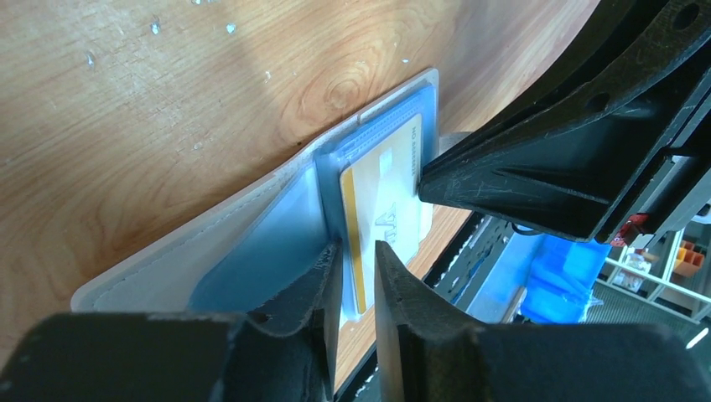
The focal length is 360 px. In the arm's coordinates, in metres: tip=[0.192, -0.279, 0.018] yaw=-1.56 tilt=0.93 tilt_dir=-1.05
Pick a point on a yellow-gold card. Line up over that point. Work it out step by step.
Yellow-gold card: at (378, 179)
Where the gripper would land: (353, 244)
Gap right in the image ≈ 0.015 m
Gap up in the image ≈ 0.025 m
Image right, in the arm's axes = (cos(yaw), sin(yaw)) = (cos(-1.56), sin(-1.56)) = (0.011, -1.000)
Image up, in the arm's axes = (-sin(yaw), cos(yaw)) = (1.000, 0.011)
Move = gap right × image right + gap up × image up = 0.015 × (0.011, -1.000) + 0.025 × (1.000, 0.011) = (0.025, -0.015) m
Target = tip + move = (0.192, -0.279) + (0.025, -0.015) = (0.217, -0.294) m
Length of the move = √(0.025² + (-0.015)²) = 0.029 m
Lined up already (within 0.02 m)? 0.029 ≥ 0.02, so no
